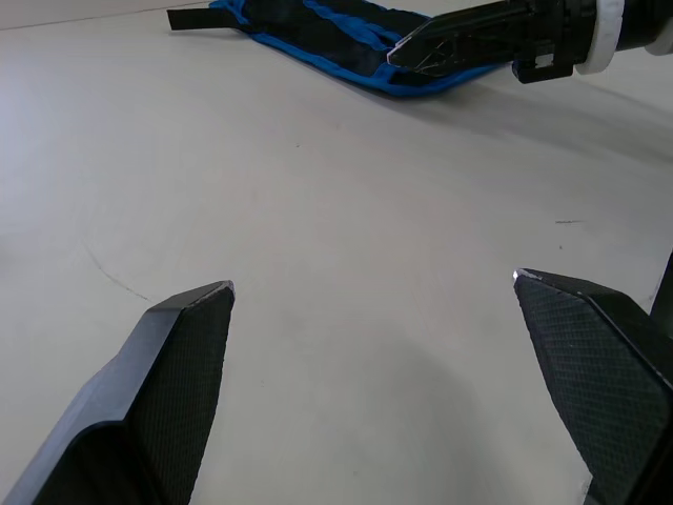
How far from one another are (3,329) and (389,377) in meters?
0.111

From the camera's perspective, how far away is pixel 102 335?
4.70 inches

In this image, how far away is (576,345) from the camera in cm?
7.5

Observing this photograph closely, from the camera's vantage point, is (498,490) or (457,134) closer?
(498,490)

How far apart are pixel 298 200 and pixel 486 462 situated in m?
0.117

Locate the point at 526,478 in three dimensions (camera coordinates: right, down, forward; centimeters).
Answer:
(4.8, 5.7, 10.4)

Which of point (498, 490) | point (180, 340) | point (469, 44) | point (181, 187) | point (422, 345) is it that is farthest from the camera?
point (469, 44)

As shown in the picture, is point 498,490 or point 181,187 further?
point 181,187

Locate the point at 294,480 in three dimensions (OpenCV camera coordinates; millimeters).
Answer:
(-10, 54, 96)

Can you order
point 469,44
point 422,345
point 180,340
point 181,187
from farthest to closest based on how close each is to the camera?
point 469,44 → point 181,187 → point 422,345 → point 180,340

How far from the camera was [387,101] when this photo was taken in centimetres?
25.8

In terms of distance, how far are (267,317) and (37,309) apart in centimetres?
6.9

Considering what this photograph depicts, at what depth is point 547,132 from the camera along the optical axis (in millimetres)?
259

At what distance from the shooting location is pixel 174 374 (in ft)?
0.220

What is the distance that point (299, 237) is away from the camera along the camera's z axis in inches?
6.32

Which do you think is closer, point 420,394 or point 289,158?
point 420,394

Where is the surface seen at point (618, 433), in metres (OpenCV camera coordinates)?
(0.044, 0.029, 0.064)

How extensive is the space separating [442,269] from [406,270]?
0.046 feet

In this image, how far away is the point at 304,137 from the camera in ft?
0.699

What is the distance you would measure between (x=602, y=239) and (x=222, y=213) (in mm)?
167

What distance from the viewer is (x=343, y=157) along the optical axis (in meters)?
0.204

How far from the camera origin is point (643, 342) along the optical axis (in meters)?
0.062

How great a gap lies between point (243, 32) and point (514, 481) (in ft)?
1.085
